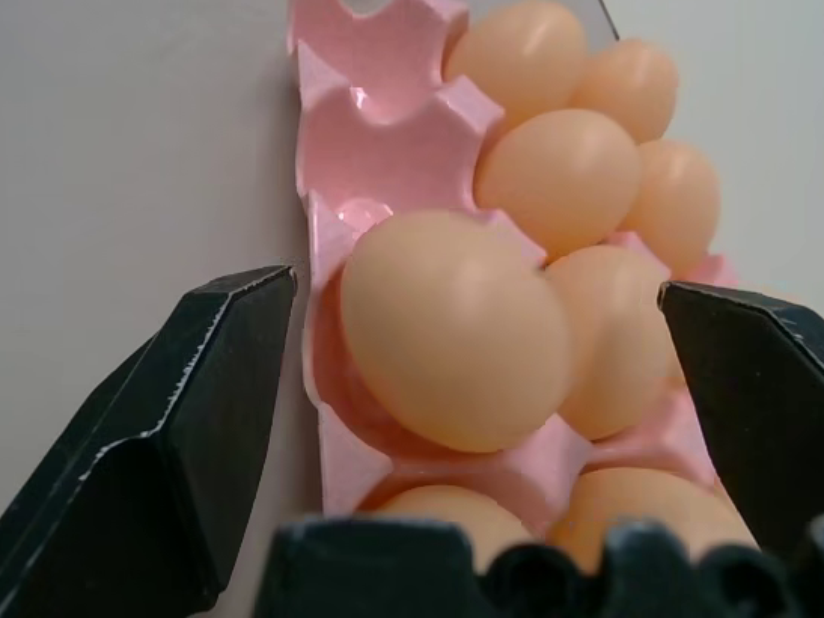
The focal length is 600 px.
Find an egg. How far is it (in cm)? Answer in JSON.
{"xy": [454, 324], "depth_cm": 10.2}
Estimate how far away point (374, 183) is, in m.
0.151
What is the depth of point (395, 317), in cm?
10.3
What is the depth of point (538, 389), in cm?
11.2
